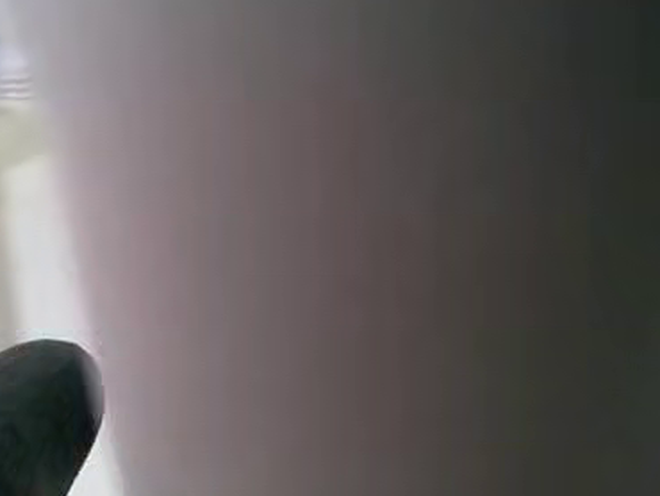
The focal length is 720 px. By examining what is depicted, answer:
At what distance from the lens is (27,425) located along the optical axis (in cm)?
7.1

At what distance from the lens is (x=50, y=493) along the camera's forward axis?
0.261ft

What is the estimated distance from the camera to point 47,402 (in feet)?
0.263

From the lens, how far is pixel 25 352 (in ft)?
0.318
